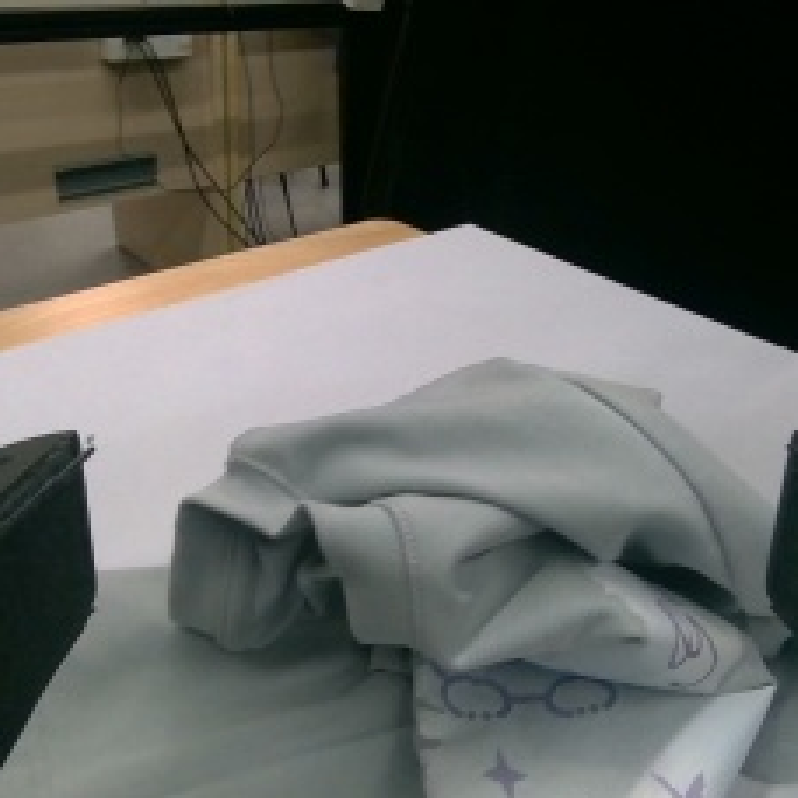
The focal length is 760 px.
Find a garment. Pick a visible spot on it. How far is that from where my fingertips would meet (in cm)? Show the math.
Where the fingertips would meet: at (411, 470), depth ≈ 11.4 cm
Garment: at (498, 516), depth ≈ 18.5 cm
Forward = object depth − fingertip depth = 18.5 − 11.4 = 7.1 cm
Right of the fingertips ≈ 2.7 cm
Down from the fingertips ≈ 1.6 cm
Total distance = √(forward² + right² + down²) = √(7.1² + 2.7² + 1.6²) = 7.8 cm
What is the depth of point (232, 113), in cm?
153.8
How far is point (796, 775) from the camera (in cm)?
22.6
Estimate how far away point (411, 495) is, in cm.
19.2
